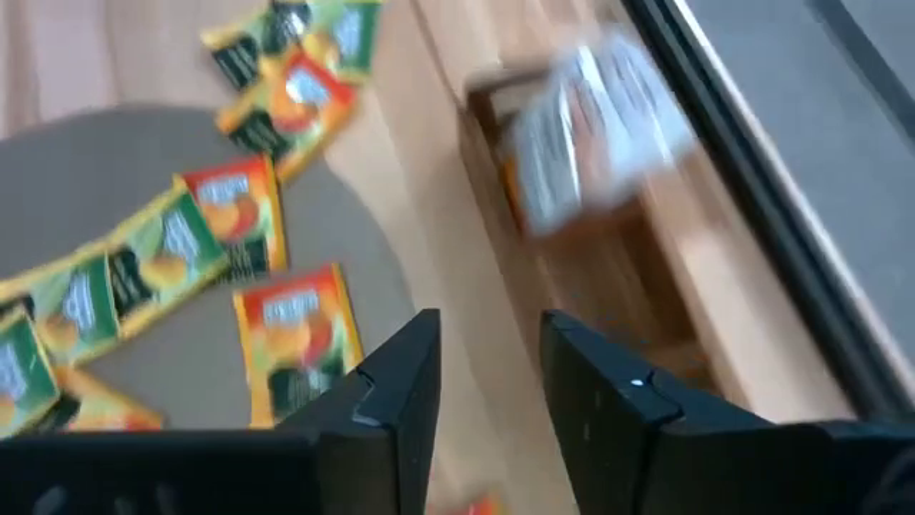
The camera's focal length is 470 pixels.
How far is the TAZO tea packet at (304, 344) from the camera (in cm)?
26.0
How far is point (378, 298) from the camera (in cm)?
26.9
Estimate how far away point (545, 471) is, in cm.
24.2
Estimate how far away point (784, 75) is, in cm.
123.4
